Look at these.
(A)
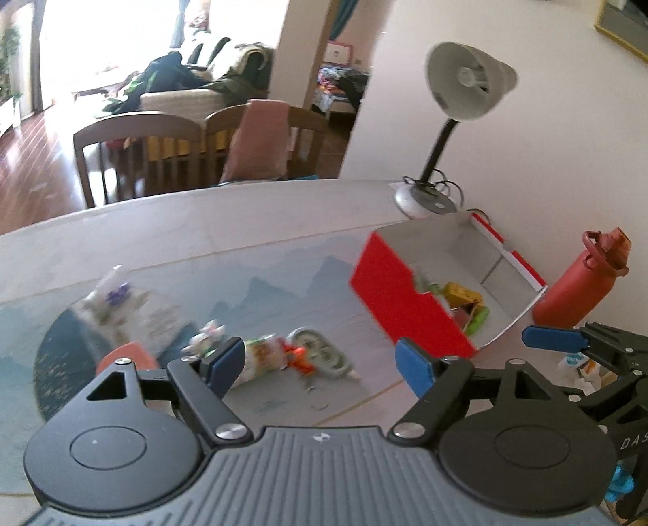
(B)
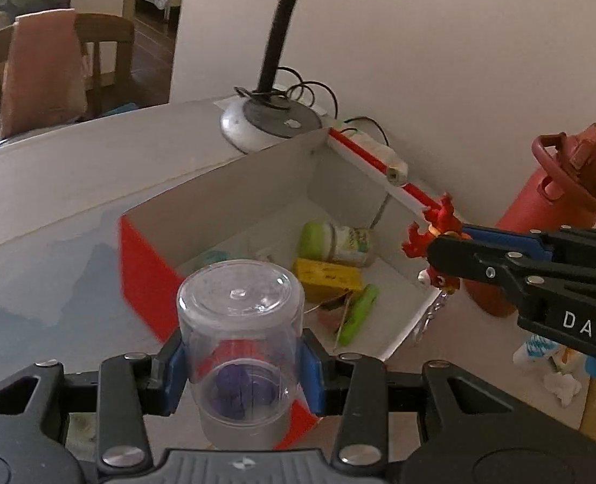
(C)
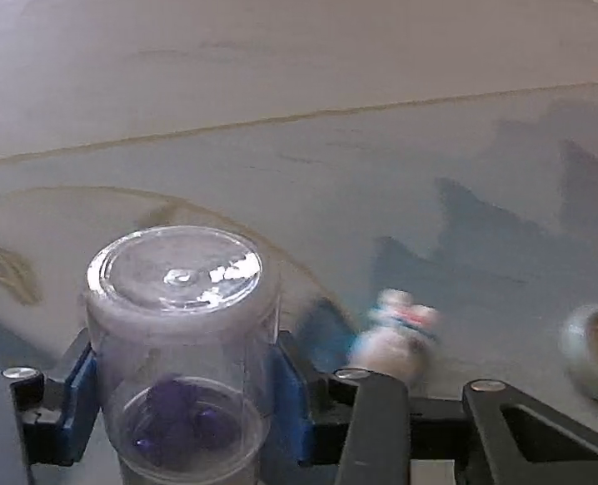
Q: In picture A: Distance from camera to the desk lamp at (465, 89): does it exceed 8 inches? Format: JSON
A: {"value": true}
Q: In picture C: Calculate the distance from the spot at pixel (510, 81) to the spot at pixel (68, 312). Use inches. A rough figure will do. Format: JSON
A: {"value_in": 14}
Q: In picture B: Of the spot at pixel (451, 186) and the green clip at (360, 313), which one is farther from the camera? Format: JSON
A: {"value": "spot at pixel (451, 186)"}
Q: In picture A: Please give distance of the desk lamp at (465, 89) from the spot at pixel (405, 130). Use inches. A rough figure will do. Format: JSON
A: {"value_in": 22}
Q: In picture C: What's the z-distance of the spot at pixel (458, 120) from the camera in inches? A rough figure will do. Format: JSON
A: {"value_in": 15}
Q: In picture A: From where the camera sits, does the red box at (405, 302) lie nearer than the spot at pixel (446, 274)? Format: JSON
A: {"value": true}
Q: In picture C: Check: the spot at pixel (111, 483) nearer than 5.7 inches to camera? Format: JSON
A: {"value": false}
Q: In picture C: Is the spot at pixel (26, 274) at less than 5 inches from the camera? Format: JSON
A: {"value": false}
